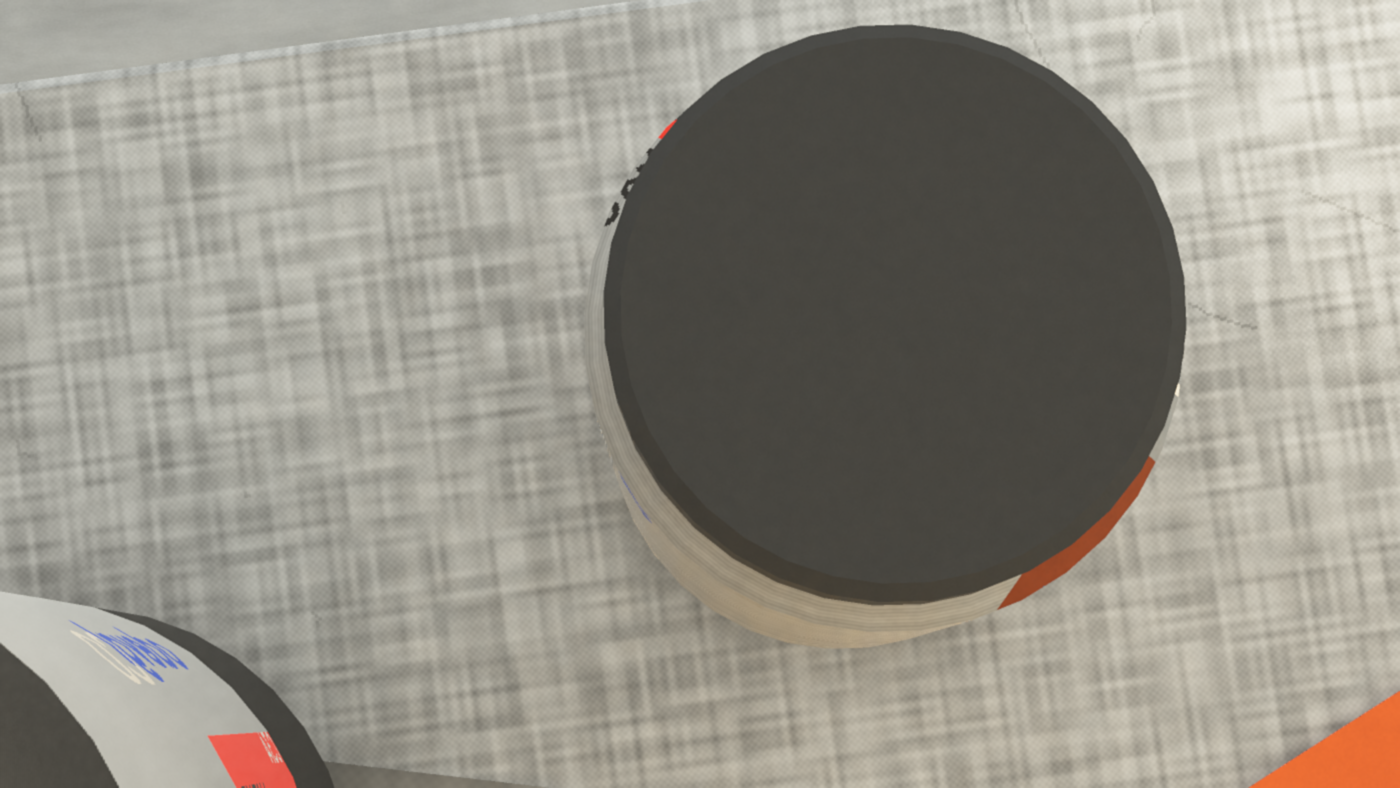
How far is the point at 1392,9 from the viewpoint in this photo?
0.451m

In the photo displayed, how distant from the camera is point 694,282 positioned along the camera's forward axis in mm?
316

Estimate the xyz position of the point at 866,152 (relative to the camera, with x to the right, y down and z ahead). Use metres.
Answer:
(0.019, -0.027, 0.318)

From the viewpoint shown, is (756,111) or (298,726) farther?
(298,726)

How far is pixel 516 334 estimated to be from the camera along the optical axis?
445 millimetres

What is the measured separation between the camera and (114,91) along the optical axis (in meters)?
0.449

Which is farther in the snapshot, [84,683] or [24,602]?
[24,602]

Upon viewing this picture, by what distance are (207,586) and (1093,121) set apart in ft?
0.600

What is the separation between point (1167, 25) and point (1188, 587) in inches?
3.54

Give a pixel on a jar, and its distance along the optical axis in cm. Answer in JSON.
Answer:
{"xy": [883, 335], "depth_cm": 31.6}

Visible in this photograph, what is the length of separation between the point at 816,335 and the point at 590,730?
139 millimetres

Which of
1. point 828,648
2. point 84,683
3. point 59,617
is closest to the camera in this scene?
point 84,683

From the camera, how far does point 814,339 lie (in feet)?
1.035

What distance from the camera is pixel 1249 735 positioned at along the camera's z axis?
438 millimetres

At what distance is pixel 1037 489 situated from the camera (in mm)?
314

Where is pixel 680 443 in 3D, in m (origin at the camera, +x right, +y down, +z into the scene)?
(-0.002, 0.006, 0.314)

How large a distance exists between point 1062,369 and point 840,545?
3.2 cm

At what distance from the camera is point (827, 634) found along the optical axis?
1.194ft
